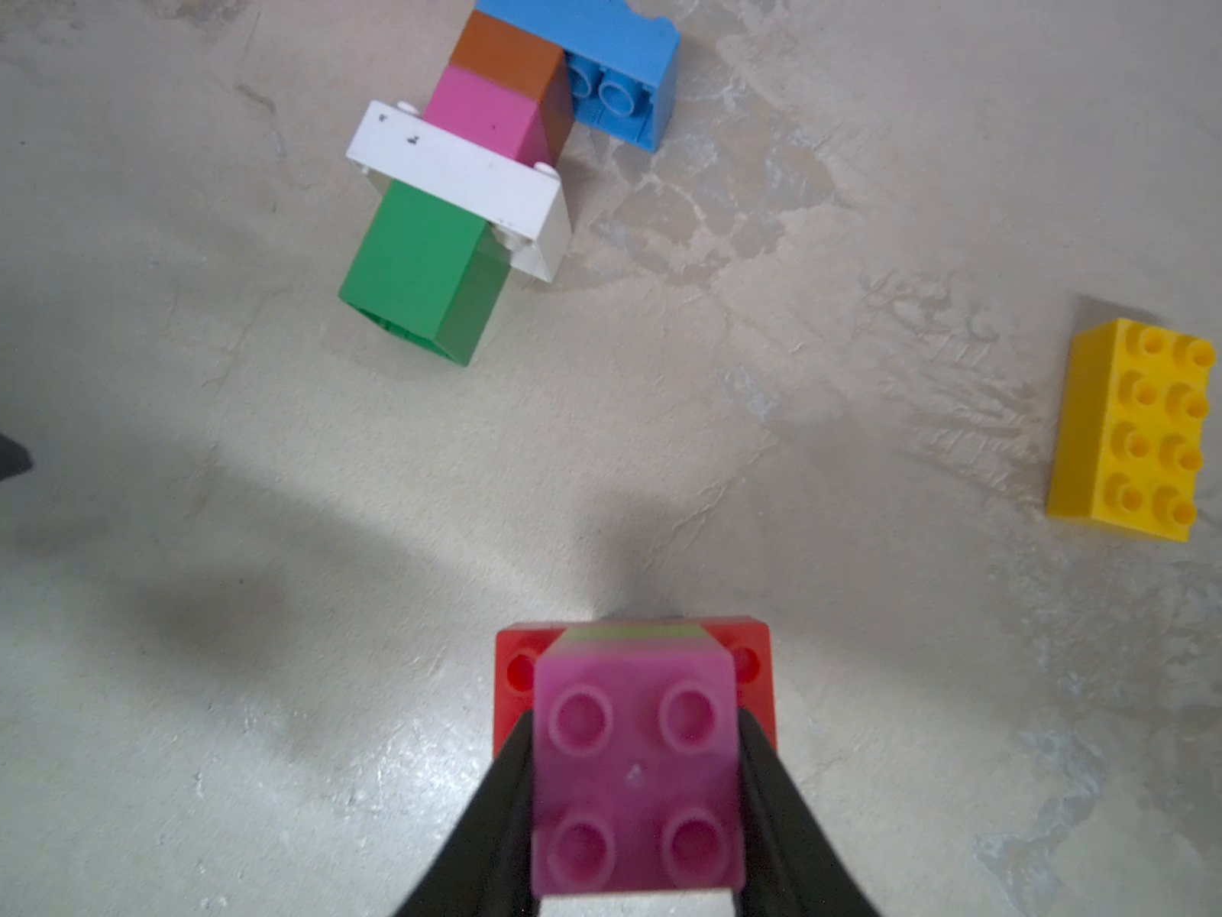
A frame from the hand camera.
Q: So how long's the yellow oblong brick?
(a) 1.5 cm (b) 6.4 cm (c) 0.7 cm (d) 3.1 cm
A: b
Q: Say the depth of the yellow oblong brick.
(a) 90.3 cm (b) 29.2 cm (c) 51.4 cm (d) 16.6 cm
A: d
